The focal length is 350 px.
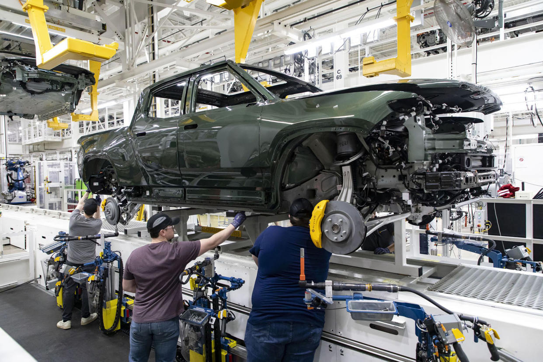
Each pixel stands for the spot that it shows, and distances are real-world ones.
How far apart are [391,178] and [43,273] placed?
20.6 ft

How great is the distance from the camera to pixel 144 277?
97.5 inches

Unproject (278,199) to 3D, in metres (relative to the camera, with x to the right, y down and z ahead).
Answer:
(0.05, 0.14, 2.54)

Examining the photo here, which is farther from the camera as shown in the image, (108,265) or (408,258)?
(108,265)

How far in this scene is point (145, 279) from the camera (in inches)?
97.9

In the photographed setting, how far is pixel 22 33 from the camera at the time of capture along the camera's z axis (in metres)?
5.70

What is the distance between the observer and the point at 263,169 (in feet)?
8.43

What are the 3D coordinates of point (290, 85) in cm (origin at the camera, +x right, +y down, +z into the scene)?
(19, -92, 337)

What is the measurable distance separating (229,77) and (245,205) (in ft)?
16.5

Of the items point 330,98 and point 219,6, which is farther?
point 219,6

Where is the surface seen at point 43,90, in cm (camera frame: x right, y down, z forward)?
(-376, -150, 576)

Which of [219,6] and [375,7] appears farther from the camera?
[375,7]

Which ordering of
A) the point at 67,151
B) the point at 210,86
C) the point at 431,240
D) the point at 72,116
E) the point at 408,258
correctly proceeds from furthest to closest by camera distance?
the point at 67,151 > the point at 72,116 > the point at 210,86 > the point at 431,240 > the point at 408,258

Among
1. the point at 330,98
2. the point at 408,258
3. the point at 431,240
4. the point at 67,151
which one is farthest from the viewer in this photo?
the point at 67,151

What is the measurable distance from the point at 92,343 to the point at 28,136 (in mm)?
18688

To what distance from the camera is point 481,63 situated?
571cm

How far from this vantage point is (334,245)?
6.85ft

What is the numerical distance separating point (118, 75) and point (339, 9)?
5.09m

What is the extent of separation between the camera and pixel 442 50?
9.66 metres

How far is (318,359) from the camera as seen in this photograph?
2.37m

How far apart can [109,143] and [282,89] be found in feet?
6.70

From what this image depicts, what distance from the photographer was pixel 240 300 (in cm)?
294

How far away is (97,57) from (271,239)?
104 inches
